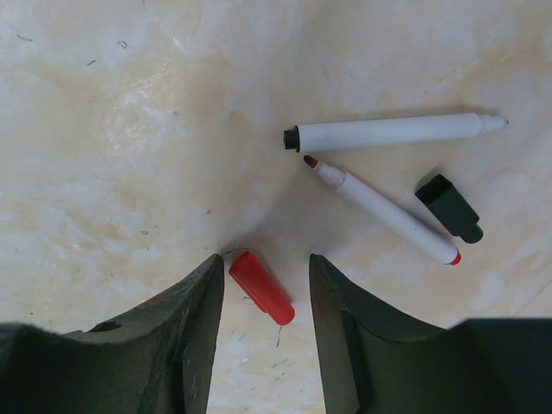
1. If the robot clears objects from right to left in the image, which does it pick first, the red pen cap at (x=261, y=287) or the black cap at (x=448, y=208)?
the black cap
2. Splitting the picture with one vertical line so the uncapped red-tipped pen at (x=379, y=210) and the red pen cap at (x=261, y=287) land on different sides, which side gets the uncapped red-tipped pen at (x=379, y=210): right or left?
right
3. If the uncapped red-tipped pen at (x=379, y=210) were shoved to the right across the picture, would it head toward the middle or the edge?
the edge
